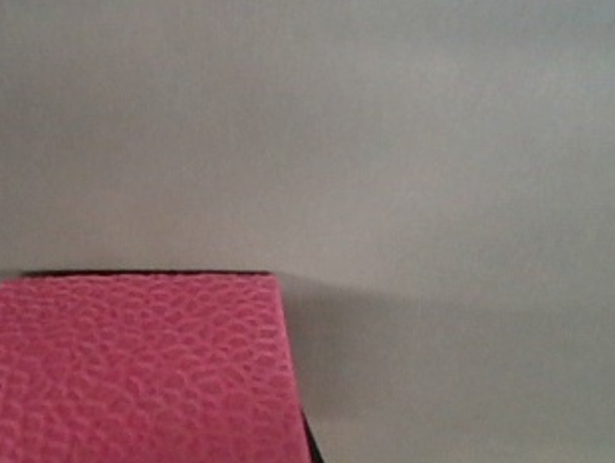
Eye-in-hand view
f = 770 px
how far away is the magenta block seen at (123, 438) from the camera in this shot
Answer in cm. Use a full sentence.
The estimated depth of the magenta block seen at (123, 438) from the camera is 12 cm.
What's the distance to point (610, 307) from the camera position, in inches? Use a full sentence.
The camera sees point (610, 307) at a depth of 7 in.
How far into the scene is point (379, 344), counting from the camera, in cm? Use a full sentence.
Point (379, 344) is at a depth of 18 cm.
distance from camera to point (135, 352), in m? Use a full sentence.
From where the picture was taken, point (135, 352) is about 0.14 m away.
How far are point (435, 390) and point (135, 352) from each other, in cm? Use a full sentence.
Point (435, 390) and point (135, 352) are 7 cm apart.
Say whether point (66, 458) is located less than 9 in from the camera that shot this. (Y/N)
Y
